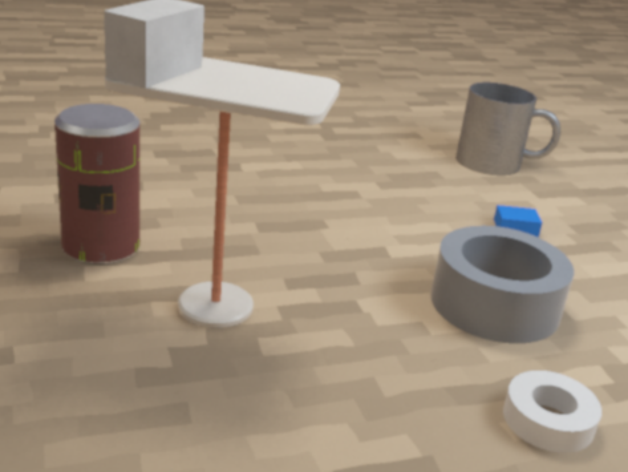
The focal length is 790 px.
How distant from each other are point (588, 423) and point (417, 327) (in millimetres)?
160

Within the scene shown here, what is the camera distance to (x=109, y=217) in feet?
2.14

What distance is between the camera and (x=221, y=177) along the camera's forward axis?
57.8cm

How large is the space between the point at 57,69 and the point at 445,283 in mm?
713

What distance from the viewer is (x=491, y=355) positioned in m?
0.61

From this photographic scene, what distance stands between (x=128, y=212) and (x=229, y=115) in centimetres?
15.7

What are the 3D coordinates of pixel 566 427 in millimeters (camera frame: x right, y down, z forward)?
(167, 126, 519)

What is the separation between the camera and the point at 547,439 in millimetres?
522

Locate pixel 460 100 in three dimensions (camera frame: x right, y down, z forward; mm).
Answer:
(219, -203, 1186)

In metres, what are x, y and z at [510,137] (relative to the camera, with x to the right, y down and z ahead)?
(0.229, -0.114, 0.918)

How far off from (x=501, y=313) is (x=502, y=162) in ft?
1.16

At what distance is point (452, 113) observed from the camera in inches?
44.37

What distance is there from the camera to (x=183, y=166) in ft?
2.86

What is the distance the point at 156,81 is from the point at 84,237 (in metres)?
0.19

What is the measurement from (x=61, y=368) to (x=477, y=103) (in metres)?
0.57

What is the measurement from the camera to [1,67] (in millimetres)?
1101

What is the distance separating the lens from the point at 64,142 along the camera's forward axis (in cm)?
62.6

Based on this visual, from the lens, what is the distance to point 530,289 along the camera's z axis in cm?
61.6
